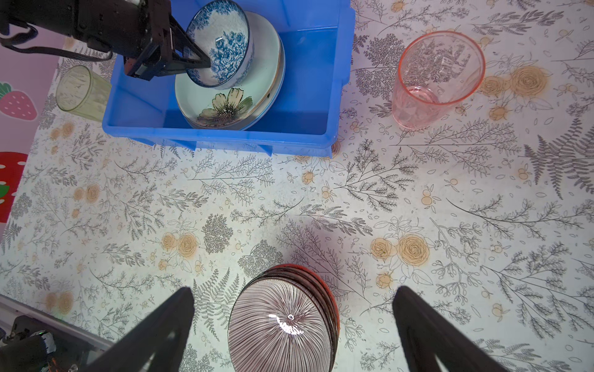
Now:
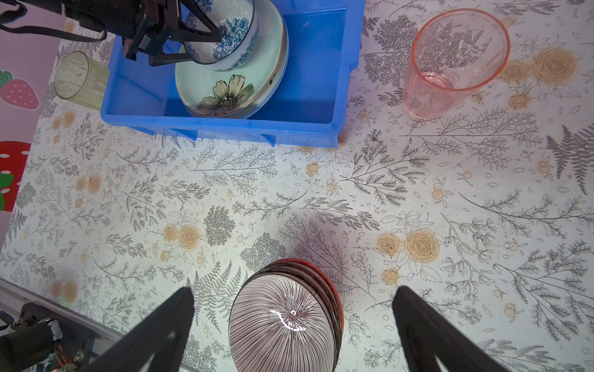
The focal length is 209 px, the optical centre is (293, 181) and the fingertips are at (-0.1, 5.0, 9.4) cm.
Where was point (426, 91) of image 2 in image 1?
[413, 104]
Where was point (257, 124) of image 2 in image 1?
[255, 135]
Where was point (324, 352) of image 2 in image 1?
[321, 355]
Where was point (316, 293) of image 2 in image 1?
[313, 296]
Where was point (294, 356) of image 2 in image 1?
[291, 360]
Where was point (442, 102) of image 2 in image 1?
[428, 114]
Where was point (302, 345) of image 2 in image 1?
[299, 349]
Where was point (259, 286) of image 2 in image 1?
[258, 291]
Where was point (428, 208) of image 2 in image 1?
[418, 214]
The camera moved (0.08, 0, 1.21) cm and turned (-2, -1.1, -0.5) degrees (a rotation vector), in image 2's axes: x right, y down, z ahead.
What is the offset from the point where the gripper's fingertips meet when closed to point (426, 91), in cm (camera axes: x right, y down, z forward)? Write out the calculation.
Match in image 1: (413, 104)
Lens distortion: small
Corrected for the turn = (413, 104) rotated by (2, 1.1, 0.5) degrees = (421, 96)
Shift in x = 421 - 426 = -5 px, too small to triangulate
Depth by eye ~ 22.1 cm
Right of the camera ~ 14.1 cm
Down from the camera ~ -8.9 cm
From the fingertips = (right, down, depth) - fingertips = (14.1, -8.9, 22.1) - (-0.1, 5.0, 9.4) = (14.2, -13.9, 12.7) cm
Between the fingers? no
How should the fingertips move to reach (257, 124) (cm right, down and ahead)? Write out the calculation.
Match in image 1: (255, 135)
Lens distortion: small
Corrected for the turn = (255, 135) rotated by (2, 1.1, 0.5) degrees = (259, 127)
Shift in y = 127 - 124 = 3 px, too small to triangulate
Depth by eye ~ 24.4 cm
Right of the camera ~ -4.2 cm
Down from the camera ~ -6.3 cm
From the fingertips = (right, down, depth) - fingertips = (-4.2, -6.3, 24.4) - (-0.1, 5.0, 9.4) = (-4.1, -11.3, 15.0) cm
Between the fingers? no
